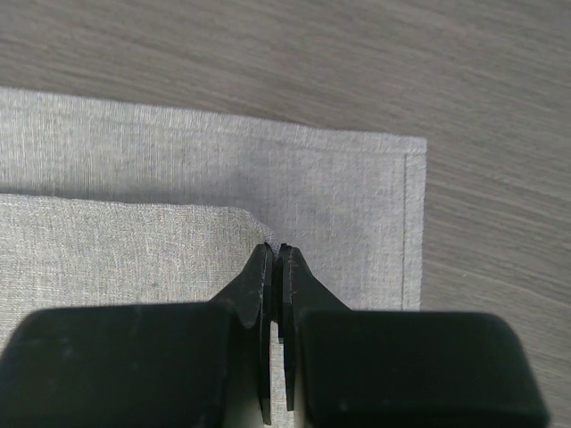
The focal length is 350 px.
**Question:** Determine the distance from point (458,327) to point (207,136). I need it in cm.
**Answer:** ~16.7 cm

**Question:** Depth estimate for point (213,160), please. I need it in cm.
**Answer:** ~18.2 cm

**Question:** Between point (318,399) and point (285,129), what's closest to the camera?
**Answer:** point (318,399)

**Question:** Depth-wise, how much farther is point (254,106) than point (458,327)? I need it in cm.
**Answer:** ~14.9 cm

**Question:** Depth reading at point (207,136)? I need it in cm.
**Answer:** ~18.1 cm

